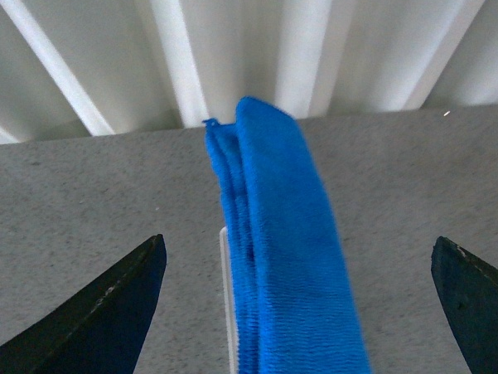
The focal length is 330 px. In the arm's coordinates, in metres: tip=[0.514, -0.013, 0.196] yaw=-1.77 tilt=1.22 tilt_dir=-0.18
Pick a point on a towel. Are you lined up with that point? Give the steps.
Towel: pixel (297, 320)
Where the gripper would land if lowered straight down: (282, 345)
Error right in the picture ≈ 0.010 m
Error up in the picture ≈ 0.016 m
Picture right, in the arm's axes = (cos(yaw), sin(yaw)) = (cos(-1.77), sin(-1.77)) = (-0.198, -0.980)
Picture up, in the arm's axes = (-sin(yaw), cos(yaw)) = (0.980, -0.198)
Move = error right × picture right + error up × picture up = 0.010 × (-0.198, -0.980) + 0.016 × (0.980, -0.198) = (0.014, -0.013) m
New position = tip + move = (0.514, -0.013) + (0.014, -0.013) = (0.528, -0.026) m
Distance to move = √(0.014² + (-0.013)²) = 0.019 m
Lined up (within 0.02 m)? 0.019 < 0.02, so yes
